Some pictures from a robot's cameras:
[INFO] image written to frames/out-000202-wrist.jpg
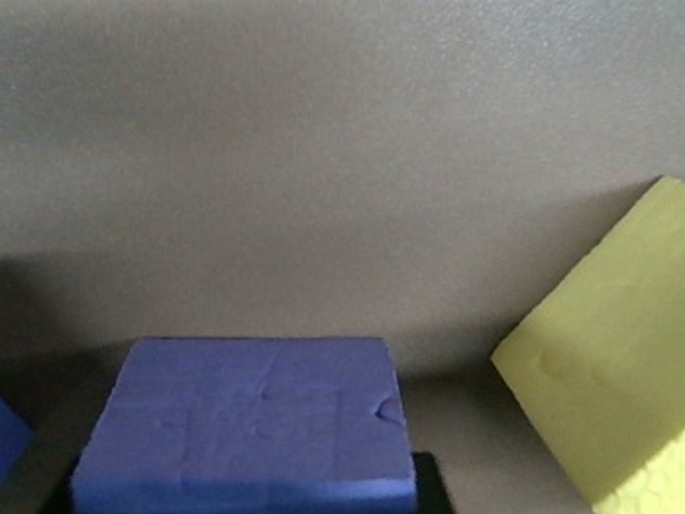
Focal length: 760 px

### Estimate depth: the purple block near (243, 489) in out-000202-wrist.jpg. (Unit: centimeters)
About 12.8 centimeters

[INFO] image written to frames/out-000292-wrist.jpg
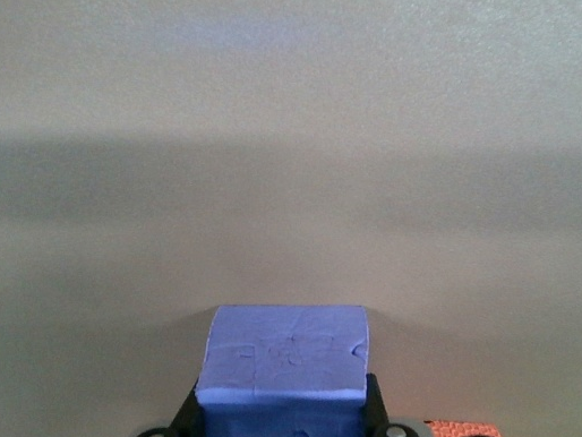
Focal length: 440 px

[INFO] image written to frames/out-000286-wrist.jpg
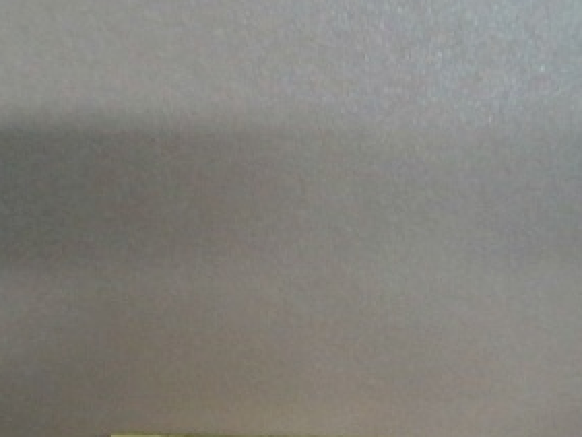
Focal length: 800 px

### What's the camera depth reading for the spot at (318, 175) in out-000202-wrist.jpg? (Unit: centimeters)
About 17.2 centimeters

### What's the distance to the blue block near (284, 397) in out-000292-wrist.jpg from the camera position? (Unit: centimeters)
About 12.9 centimeters

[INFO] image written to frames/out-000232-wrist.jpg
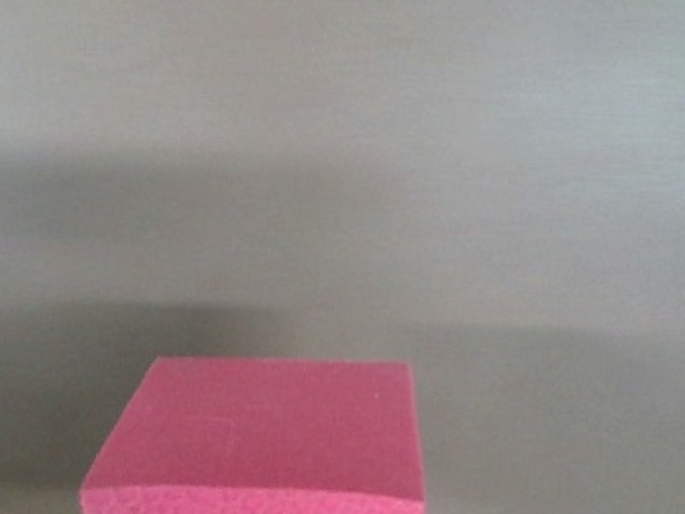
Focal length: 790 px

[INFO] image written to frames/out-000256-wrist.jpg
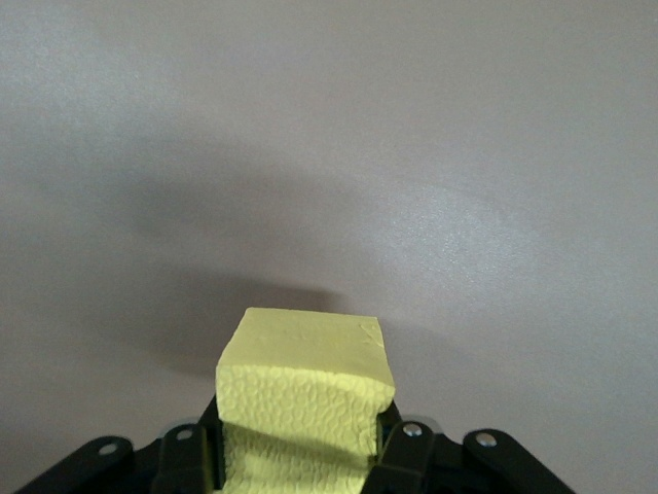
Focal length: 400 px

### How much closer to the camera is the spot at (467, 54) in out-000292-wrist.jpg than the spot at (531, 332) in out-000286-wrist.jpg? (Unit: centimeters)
2.7 centimeters

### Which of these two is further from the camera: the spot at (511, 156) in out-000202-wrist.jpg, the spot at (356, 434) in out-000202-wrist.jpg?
The spot at (511, 156) in out-000202-wrist.jpg

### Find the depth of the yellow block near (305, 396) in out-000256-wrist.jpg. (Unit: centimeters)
About 11.9 centimeters

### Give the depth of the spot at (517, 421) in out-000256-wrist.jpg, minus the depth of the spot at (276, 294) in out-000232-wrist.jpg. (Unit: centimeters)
-5.5 centimeters

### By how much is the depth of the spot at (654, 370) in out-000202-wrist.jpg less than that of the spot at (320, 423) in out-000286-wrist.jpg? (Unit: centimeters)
4.4 centimeters

